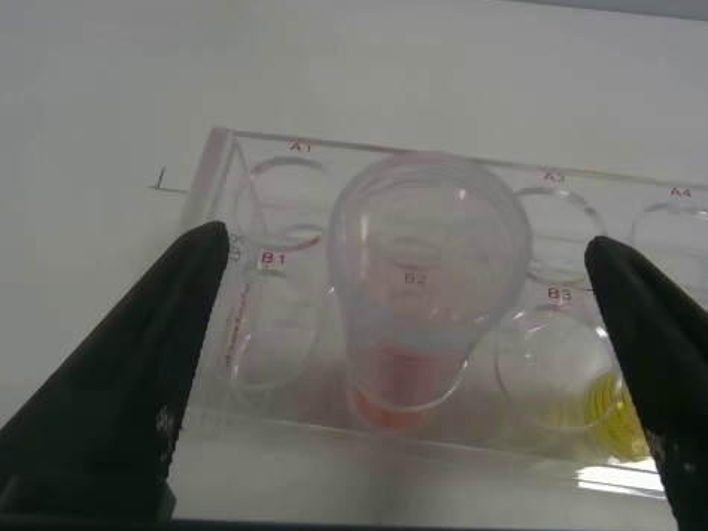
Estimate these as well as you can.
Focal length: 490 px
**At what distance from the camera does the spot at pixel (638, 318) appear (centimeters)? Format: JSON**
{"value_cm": 9.5}

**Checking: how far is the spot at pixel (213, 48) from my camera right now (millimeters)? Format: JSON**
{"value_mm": 264}

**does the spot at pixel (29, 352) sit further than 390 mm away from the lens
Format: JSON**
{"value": false}

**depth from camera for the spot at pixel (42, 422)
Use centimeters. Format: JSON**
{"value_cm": 7.1}

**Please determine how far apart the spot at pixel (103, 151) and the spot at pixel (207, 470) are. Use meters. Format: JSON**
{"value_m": 0.156}

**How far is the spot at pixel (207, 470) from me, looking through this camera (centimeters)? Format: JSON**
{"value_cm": 16.6}

